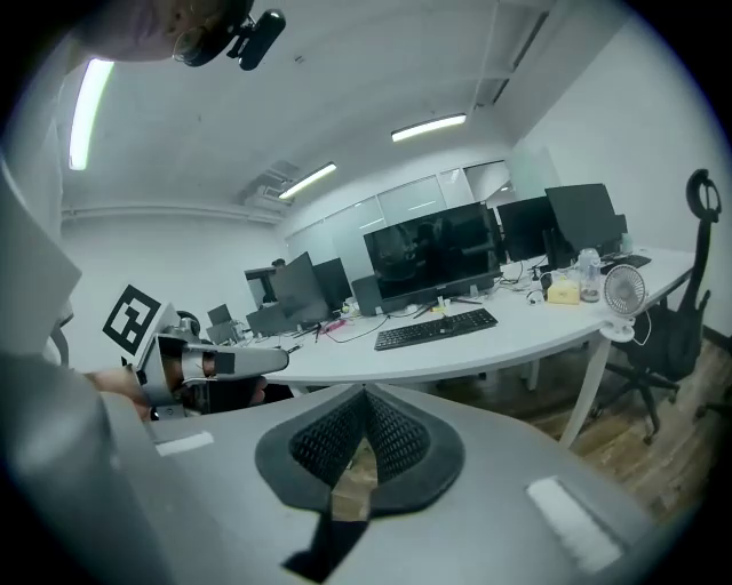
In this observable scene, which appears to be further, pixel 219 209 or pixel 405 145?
pixel 405 145

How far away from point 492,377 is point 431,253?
45.14 inches

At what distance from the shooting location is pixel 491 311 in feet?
2.028

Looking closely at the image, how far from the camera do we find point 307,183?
2.685 m

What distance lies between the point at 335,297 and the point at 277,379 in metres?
0.923

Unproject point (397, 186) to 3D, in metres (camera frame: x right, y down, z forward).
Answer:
(0.618, -2.155, 3.017)

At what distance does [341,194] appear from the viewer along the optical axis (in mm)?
3327

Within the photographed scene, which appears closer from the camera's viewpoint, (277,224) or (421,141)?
(421,141)

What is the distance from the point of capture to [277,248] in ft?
13.036

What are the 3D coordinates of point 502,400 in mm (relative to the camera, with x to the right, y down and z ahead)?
(934, 709, 891)

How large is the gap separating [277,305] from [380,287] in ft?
2.998

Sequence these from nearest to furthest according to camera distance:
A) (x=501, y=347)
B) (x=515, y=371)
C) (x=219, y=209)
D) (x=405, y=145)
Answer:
(x=501, y=347), (x=515, y=371), (x=219, y=209), (x=405, y=145)

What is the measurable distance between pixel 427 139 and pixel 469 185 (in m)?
1.243

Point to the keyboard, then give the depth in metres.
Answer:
[437,327], 0.611 metres

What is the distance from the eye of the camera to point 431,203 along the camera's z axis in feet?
9.636

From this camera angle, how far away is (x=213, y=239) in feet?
8.181

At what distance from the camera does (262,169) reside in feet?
8.241

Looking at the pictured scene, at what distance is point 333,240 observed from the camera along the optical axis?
3.600 metres
